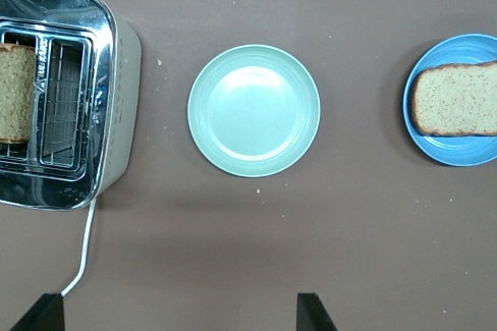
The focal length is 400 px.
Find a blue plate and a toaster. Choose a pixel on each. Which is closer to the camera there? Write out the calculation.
Blue plate: at (470, 48), depth ≈ 59.6 cm
Toaster: at (75, 152), depth ≈ 44.2 cm
Comparison: 44.2 < 59.6
Closer: toaster
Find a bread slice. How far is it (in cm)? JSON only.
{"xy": [3, 68], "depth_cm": 40.4}
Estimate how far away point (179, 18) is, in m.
0.60
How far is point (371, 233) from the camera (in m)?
0.64
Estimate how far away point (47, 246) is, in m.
0.65
